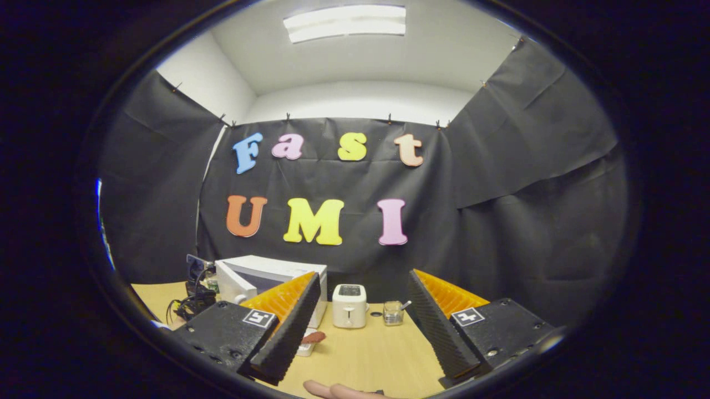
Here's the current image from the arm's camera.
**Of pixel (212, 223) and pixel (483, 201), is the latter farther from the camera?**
nope

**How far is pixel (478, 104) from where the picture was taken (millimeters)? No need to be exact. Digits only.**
761

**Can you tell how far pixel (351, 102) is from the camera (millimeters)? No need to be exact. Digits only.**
1771

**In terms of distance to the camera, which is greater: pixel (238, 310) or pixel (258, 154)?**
pixel (258, 154)

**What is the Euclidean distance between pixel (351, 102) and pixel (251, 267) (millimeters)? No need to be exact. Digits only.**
2048

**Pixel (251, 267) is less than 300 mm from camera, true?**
nope

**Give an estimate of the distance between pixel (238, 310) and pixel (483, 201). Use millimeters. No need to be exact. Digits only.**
999

